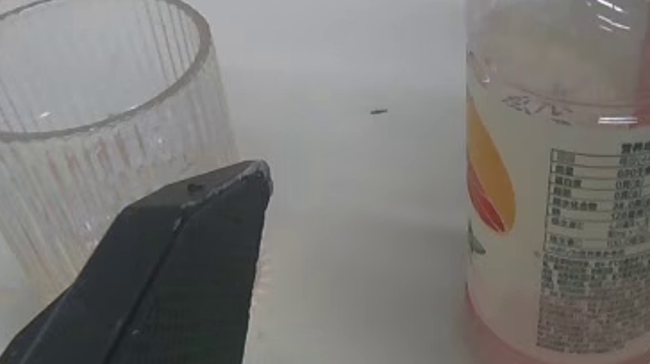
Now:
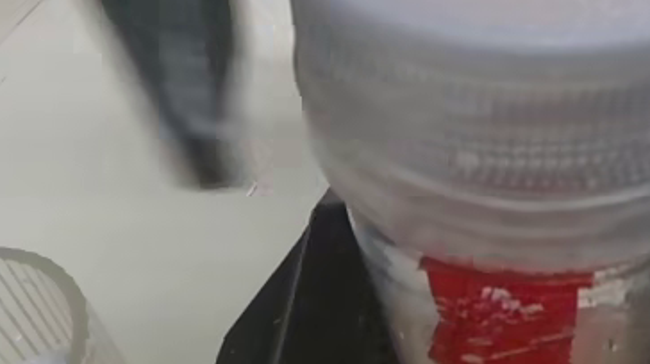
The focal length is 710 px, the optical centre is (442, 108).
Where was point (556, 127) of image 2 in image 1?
out of view
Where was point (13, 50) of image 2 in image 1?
out of view
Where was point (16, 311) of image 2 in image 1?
[150, 45]
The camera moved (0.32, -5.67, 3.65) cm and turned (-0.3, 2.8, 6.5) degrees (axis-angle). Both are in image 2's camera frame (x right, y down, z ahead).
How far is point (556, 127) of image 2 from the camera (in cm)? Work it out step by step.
In image 1: out of view, so can't triangulate
Depth by eye ~ 4.9 cm
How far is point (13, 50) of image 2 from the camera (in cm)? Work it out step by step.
In image 1: out of view, so can't triangulate
Depth by eye ~ 38.9 cm
